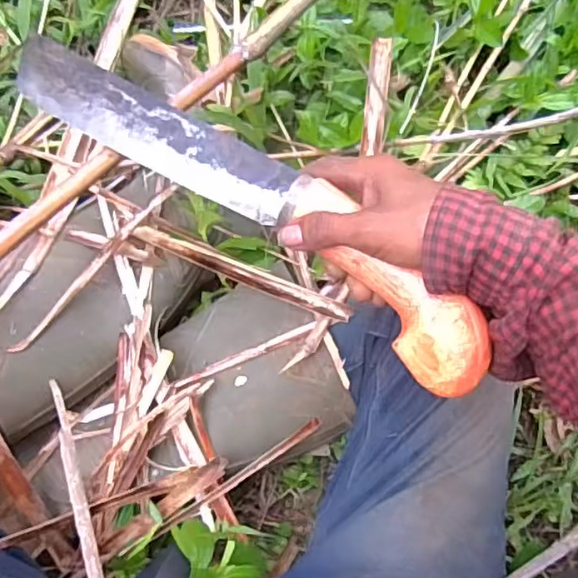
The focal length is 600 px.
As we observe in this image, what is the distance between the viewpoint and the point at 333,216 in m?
0.34

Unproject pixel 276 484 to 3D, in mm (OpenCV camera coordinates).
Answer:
(-12, 182, 565)

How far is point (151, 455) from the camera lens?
20.48 inches

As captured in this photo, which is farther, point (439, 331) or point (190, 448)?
point (190, 448)

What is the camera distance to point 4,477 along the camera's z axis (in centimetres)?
48.3

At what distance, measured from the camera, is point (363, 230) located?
12.99 inches

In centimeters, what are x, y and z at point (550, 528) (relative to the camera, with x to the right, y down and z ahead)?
(24.4, 22.3, 55.5)

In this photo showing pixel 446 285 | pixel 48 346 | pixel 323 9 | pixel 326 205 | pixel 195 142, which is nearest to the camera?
pixel 446 285

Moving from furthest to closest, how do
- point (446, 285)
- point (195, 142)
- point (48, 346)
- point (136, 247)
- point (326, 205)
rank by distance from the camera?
point (136, 247), point (48, 346), point (195, 142), point (326, 205), point (446, 285)

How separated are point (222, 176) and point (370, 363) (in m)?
0.19

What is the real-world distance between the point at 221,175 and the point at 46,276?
20.5cm

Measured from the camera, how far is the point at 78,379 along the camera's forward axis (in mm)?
501

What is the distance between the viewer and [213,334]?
53.2 centimetres

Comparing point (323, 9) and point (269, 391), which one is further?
point (323, 9)

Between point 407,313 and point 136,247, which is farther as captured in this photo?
point 136,247

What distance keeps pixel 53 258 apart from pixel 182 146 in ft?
0.61

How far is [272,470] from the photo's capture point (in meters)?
0.57

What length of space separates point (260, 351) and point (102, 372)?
13.6 centimetres

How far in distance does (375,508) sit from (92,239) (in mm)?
333

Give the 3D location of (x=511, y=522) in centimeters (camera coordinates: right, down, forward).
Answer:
(19.7, 20.7, 52.8)

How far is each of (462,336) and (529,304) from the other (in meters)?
0.04

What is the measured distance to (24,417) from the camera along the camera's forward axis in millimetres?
480

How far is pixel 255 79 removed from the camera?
0.57 metres
